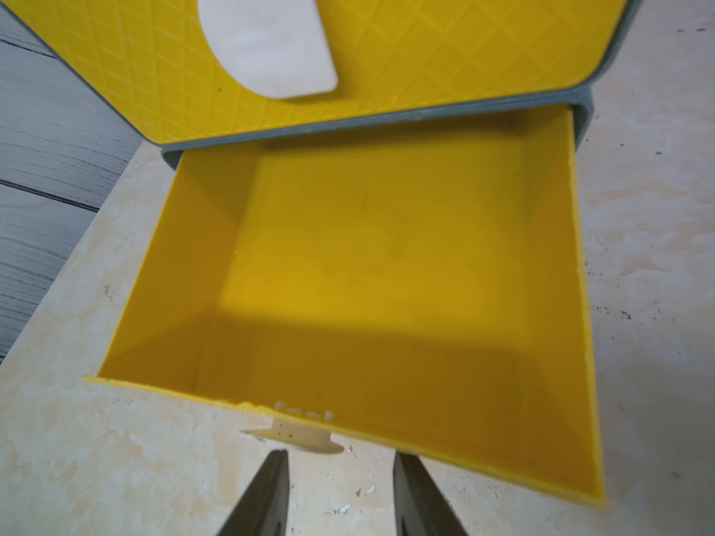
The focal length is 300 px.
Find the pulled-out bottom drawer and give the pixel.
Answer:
(383, 242)

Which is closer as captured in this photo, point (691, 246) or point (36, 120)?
point (691, 246)

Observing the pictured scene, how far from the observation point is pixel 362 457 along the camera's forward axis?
8.10 inches

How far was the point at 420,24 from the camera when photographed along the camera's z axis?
9.3cm

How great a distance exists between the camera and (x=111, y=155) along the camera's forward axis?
0.462 m

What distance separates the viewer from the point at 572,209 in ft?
0.305

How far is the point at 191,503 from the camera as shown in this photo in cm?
22.3

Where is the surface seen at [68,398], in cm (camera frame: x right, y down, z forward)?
(-30.4, 12.7, 29.6)

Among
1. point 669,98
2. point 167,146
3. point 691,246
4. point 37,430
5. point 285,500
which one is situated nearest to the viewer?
point 285,500

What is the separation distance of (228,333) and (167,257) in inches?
1.87

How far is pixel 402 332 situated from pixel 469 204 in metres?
0.066

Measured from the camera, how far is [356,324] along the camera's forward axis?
145 mm

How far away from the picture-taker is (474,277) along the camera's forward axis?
0.138m

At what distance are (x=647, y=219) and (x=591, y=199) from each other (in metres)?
0.035

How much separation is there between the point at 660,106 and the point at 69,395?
1.955 ft

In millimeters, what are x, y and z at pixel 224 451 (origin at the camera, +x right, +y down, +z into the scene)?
(-108, 138, 233)

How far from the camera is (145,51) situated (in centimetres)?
11.5

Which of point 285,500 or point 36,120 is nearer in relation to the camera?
point 285,500
